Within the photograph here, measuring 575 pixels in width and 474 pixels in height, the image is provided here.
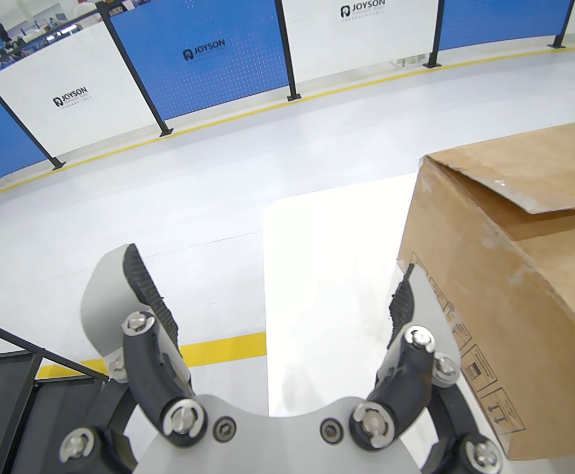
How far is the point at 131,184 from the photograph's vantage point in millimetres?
2134

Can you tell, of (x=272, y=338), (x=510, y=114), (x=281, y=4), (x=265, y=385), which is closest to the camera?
(x=272, y=338)

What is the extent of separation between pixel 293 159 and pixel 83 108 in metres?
2.396

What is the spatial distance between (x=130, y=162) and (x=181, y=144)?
0.536 m

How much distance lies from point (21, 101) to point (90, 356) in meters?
2.987

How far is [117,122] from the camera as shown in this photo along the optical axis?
2.695 m

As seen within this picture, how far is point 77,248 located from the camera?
166.0cm

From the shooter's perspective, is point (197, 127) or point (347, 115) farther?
point (197, 127)

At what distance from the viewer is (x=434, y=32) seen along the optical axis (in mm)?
2496

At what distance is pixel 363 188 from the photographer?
19.27 inches

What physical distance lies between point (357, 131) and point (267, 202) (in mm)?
1028

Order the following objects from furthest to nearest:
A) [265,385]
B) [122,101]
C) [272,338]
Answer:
[122,101]
[265,385]
[272,338]

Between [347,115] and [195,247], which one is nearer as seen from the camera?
[195,247]

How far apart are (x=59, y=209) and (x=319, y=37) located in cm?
283.9

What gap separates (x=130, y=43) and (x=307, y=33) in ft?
5.299

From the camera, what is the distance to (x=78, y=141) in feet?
9.032

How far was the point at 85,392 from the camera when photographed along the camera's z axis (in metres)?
0.934

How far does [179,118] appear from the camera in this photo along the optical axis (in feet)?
9.230

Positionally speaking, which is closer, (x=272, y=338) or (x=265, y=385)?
(x=272, y=338)

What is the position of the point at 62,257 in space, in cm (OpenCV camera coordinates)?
(-156.4, 13.3, 162.8)

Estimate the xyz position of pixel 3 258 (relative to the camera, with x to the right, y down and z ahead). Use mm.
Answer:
(-2233, 157, 1747)

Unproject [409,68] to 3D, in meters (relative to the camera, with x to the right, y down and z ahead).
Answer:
(1.323, -1.824, 2.823)

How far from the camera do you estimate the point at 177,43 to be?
89.94 inches
